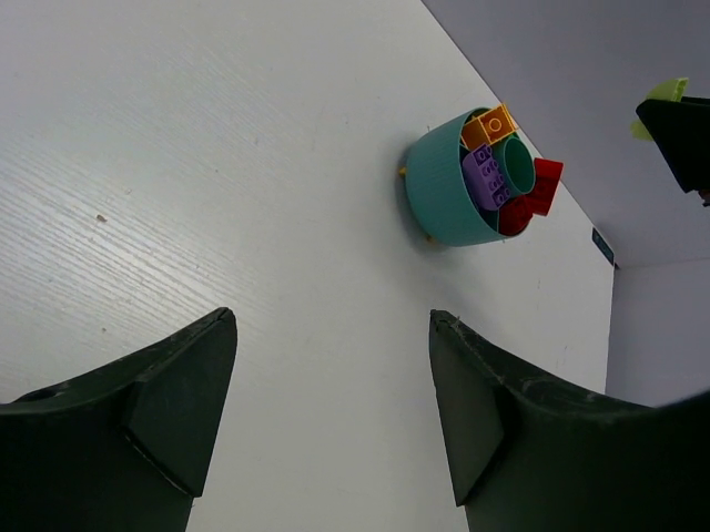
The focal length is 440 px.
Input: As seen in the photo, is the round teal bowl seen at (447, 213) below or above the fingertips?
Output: above
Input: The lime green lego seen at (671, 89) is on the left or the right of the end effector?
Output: right
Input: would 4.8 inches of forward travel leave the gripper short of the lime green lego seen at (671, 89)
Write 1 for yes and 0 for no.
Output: 1
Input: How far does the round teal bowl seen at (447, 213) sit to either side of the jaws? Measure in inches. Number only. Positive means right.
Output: +4
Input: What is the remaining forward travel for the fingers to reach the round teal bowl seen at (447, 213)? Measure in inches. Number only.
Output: 10
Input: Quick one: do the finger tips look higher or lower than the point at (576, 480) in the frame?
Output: higher
